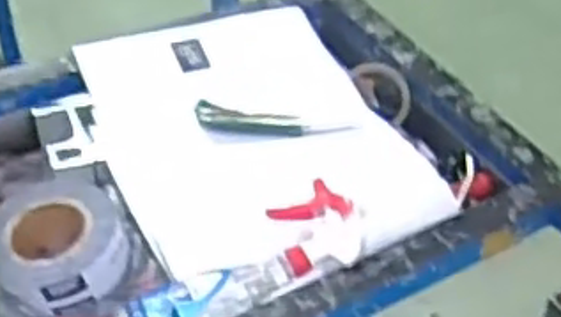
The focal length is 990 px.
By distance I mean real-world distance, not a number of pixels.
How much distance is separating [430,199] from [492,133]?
0.529 ft

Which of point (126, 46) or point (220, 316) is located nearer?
point (220, 316)

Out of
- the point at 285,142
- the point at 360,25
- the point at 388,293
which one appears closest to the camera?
the point at 388,293

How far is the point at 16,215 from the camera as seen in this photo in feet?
3.60

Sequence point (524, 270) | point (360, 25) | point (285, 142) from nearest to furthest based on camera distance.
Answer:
point (285, 142) < point (360, 25) < point (524, 270)

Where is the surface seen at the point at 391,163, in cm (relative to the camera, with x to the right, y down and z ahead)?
(12.9, 0.6, 114.1)

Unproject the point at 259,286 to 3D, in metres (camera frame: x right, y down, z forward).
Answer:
(-0.021, 0.126, 0.984)

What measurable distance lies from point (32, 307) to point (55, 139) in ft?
0.90

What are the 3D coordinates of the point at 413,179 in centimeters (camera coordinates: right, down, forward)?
(15.1, 2.4, 111.5)

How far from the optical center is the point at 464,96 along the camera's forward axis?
48.39 inches

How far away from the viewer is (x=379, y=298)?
0.98 meters

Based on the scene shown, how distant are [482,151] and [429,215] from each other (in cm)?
16.7

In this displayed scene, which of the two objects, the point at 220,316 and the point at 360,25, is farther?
the point at 360,25

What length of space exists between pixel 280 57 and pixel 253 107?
0.09 m

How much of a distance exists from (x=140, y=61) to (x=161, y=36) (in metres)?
0.05

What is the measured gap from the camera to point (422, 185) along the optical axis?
1.10 m

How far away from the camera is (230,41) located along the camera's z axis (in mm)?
1308

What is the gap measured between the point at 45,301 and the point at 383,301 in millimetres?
346

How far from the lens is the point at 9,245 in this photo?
1.08 metres

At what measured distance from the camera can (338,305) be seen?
37.80 inches

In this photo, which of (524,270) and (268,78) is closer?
(268,78)

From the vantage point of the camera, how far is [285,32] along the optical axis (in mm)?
1327

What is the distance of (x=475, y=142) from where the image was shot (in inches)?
47.09
